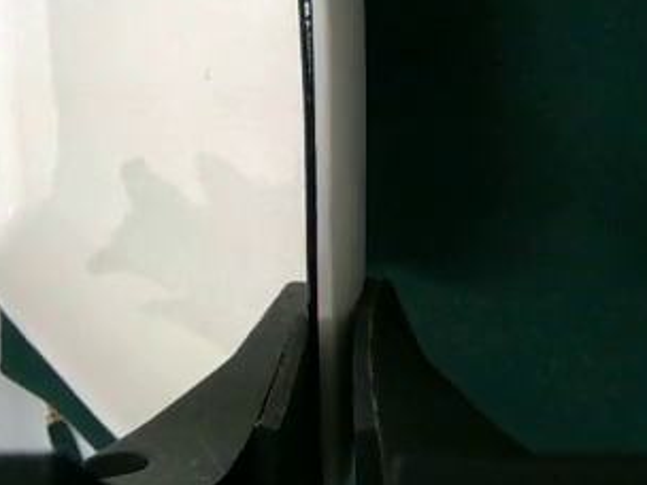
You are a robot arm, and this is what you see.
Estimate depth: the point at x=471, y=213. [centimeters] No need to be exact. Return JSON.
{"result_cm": 19}
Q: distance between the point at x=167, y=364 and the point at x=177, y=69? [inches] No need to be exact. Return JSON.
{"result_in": 3}
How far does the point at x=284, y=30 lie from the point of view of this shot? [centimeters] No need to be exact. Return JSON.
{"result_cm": 18}
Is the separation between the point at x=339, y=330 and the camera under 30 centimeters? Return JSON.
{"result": true}
